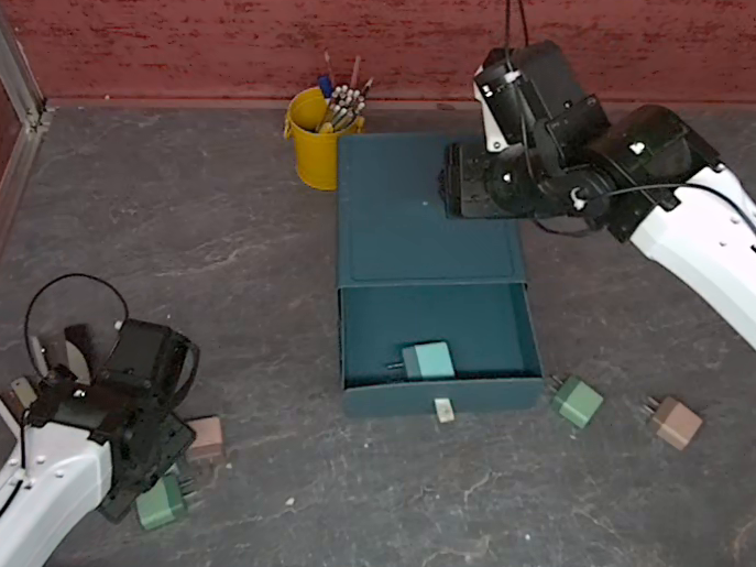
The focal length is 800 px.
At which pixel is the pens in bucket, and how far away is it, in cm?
(348, 102), 100.4 cm
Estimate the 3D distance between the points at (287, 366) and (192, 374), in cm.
23.3
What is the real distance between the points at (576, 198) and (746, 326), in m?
0.129
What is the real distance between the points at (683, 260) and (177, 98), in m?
0.919
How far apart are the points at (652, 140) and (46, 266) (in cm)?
82.6
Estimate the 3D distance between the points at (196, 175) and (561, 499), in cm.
64.7
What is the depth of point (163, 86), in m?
1.254
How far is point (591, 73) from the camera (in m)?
1.220
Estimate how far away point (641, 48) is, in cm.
118.8
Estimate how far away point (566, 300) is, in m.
1.022
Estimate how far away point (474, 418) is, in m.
0.922
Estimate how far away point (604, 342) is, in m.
0.987
